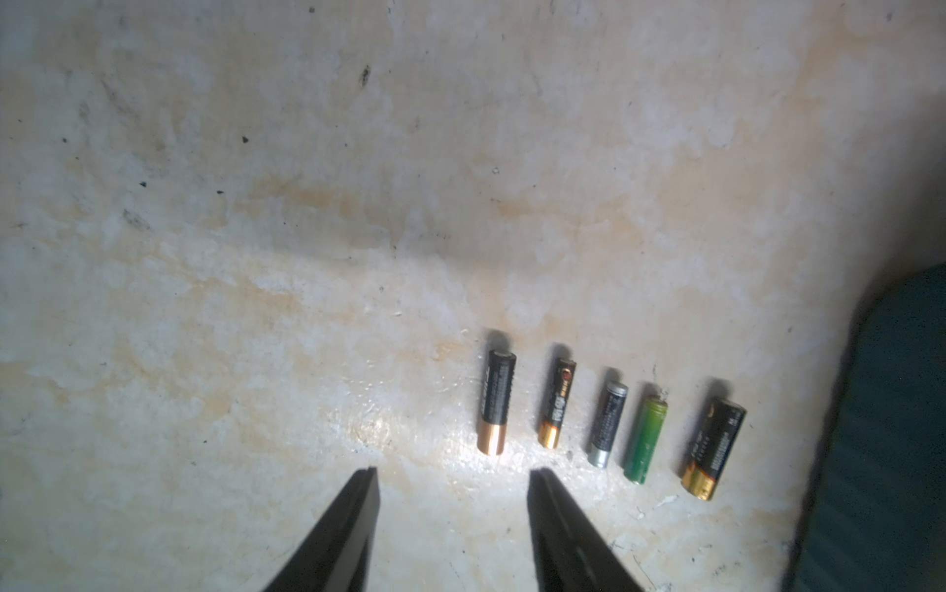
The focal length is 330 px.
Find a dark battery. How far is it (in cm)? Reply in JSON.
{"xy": [724, 418], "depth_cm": 16.4}
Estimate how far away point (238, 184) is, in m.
0.16
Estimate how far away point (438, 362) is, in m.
0.17
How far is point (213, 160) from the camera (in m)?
0.16
